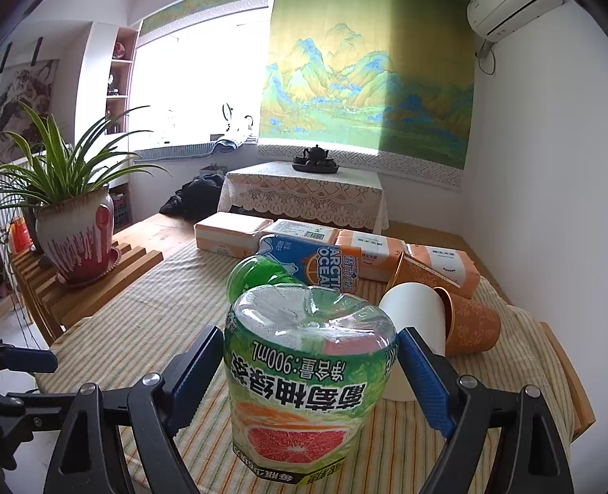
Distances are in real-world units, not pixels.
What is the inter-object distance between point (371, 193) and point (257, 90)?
1.21 m

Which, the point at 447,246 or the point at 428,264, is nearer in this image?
the point at 428,264

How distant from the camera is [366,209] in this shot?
3.269ft

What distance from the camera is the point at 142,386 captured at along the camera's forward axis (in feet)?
0.20

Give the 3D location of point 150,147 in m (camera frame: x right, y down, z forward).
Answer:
(-1.426, -0.949, 1.870)

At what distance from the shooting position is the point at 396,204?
162.2cm

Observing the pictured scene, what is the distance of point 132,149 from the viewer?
77.88 inches

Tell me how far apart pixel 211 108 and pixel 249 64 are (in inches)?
24.47

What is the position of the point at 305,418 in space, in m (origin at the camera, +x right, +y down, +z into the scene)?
(0.000, 0.064, 0.078)

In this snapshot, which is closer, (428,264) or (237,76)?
(428,264)

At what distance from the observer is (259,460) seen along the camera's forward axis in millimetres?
85

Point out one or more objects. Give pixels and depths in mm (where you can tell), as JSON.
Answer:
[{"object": "counter", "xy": [566, 369]}, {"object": "orange paper cup", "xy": [470, 324], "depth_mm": 189}, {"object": "potted spider plant", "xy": [72, 228]}, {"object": "white paper cup", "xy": [415, 324]}, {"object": "blue Arctic Ocean bottle-cup", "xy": [316, 264], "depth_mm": 283}]

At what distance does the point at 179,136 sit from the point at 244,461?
10.112 ft

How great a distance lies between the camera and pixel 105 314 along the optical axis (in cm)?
22.4

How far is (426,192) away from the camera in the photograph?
1529mm

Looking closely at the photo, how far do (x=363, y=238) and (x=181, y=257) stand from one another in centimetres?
29.0

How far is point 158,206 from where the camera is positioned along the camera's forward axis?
2.07 meters

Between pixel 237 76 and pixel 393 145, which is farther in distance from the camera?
pixel 237 76
